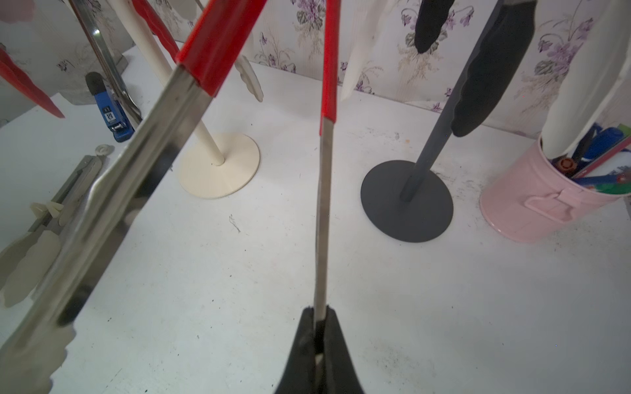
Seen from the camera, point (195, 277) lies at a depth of 29.5 cm.
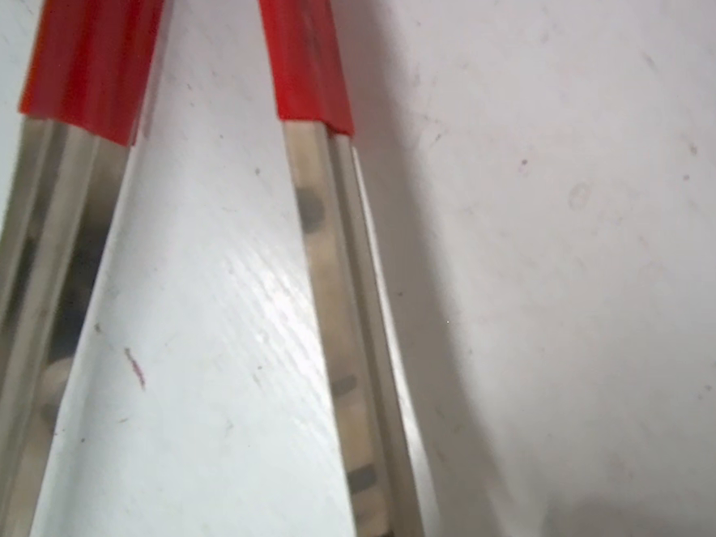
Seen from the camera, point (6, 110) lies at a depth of 14.9 cm.
